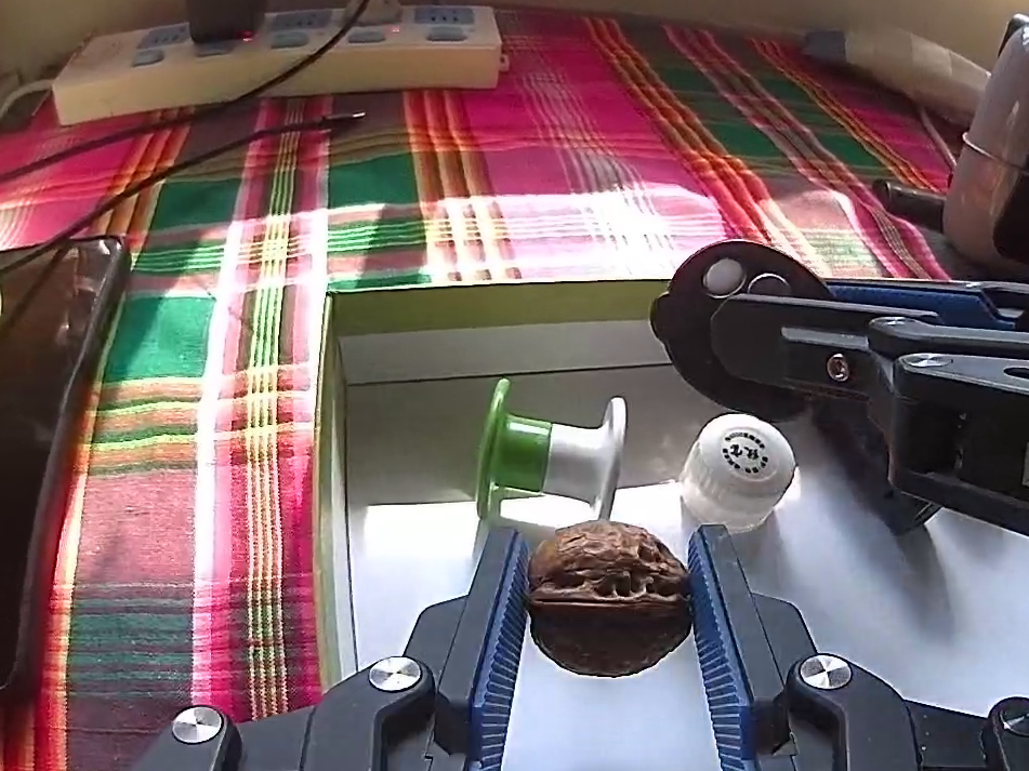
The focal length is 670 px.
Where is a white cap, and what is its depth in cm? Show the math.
Pixel: (737, 467)
Opposite edges: (690, 449), (780, 503)
Span in the image = √((780 - 690)² + (503 - 449)²) = 105 px
Actual span ≈ 2.6 cm
Depth = focal length · actual span / span in the image = 670 · 2.6 / 105 = 16.6 cm
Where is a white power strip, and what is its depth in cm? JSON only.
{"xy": [281, 56], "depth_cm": 27.6}
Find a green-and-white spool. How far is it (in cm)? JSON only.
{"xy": [549, 453], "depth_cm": 14.6}
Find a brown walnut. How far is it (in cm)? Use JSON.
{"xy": [608, 593], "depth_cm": 10.3}
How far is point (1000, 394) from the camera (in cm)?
7.0
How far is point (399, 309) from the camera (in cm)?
16.4
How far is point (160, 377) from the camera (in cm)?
16.6
